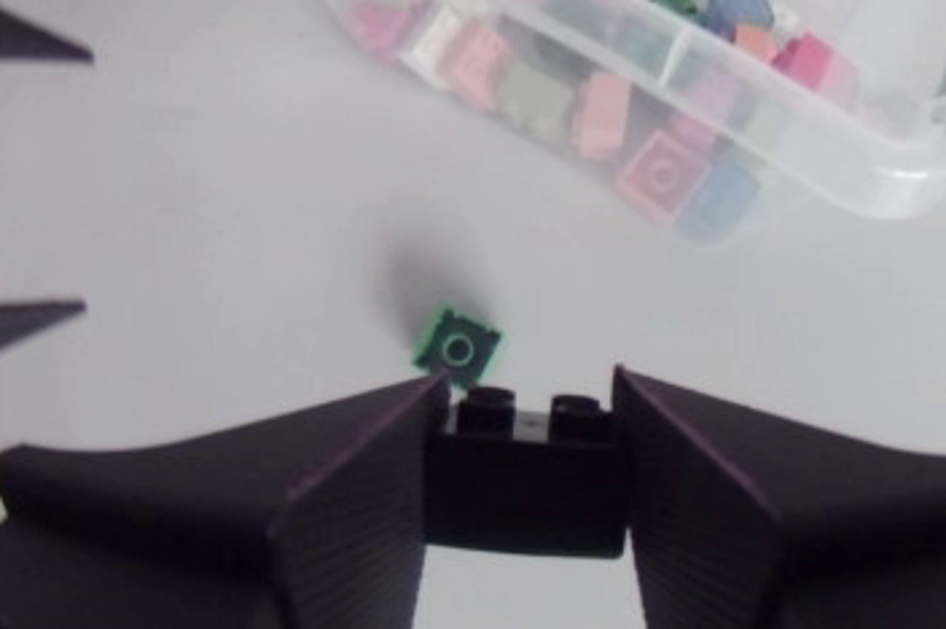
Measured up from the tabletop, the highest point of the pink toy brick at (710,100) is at 173 millimetres.
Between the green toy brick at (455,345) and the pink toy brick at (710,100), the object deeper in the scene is the green toy brick.
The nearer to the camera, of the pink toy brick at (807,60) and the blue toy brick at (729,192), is the blue toy brick.
